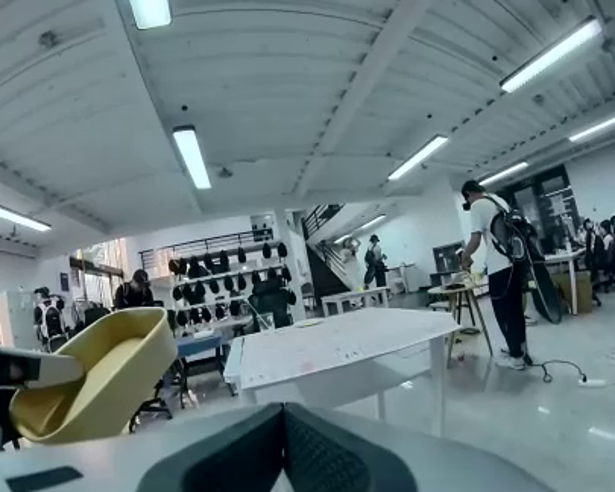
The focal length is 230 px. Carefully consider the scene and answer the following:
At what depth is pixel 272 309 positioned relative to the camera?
264.0 centimetres

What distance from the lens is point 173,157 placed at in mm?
2367

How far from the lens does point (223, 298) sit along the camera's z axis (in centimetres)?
354.6

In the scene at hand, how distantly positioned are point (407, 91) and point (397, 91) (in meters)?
0.137

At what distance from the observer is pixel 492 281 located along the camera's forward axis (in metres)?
1.609

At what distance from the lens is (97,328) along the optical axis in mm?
187

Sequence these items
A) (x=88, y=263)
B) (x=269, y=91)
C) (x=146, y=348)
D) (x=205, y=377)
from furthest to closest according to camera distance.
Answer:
(x=88, y=263) > (x=205, y=377) > (x=269, y=91) > (x=146, y=348)

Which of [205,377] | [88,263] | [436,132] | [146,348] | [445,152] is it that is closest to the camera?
[146,348]

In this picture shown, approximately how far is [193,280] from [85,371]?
3.656 metres

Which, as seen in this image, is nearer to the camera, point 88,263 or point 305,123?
point 305,123

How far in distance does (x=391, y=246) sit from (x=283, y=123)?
461.1 centimetres

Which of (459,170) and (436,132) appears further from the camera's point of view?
(459,170)

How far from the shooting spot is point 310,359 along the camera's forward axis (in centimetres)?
60.7

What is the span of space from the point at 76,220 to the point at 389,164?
5.536 metres

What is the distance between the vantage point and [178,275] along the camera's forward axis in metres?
3.370

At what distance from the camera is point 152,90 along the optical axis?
1.651 meters

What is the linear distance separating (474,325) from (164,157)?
4417mm

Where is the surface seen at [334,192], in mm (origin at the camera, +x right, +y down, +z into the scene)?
(602, -1185, 5082)

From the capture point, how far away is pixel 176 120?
211.9cm

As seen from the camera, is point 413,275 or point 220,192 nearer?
point 220,192

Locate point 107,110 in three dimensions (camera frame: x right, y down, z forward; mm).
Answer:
(-1769, -1352, 1565)

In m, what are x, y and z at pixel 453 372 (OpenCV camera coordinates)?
(1.381, 1.102, 1.742)

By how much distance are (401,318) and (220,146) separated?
289.9 cm
